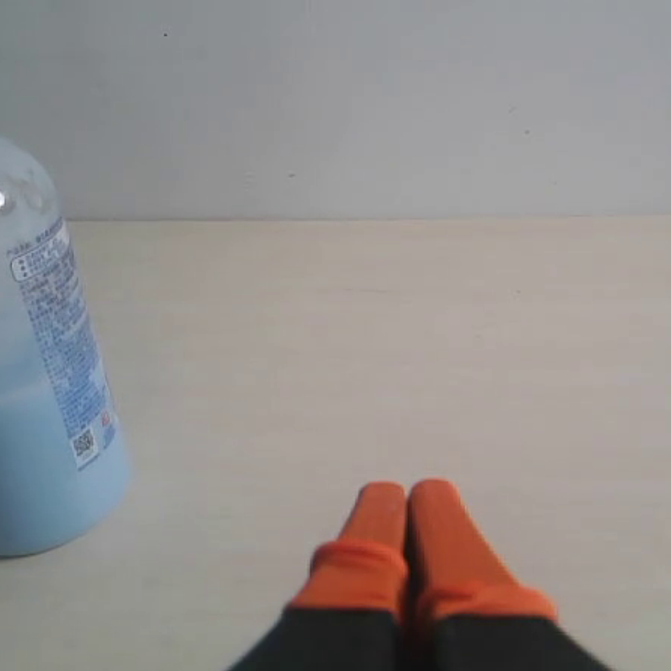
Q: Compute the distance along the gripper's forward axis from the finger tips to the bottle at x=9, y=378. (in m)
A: Close to 0.188 m.
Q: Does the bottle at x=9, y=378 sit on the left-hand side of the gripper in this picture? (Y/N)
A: Y
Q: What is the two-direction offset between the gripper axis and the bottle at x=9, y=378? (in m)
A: It's 0.162 m to the left and 0.054 m down.
